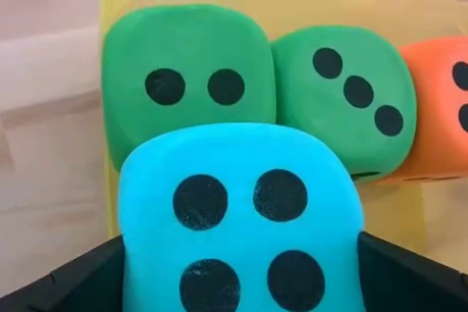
After going 4 cm forward, am I still short of the orange-red die at 462,102? (yes/no)
Answer:
Yes
How far laterally do the gripper fingers have to travel to be aligned with the teal die at 241,237?
Answer:
Left 0.3 cm
what's the in-plane offset to the orange-red die at 462,102 from the tool tip's line
Answer:
Right 12.1 cm, up 3.8 cm
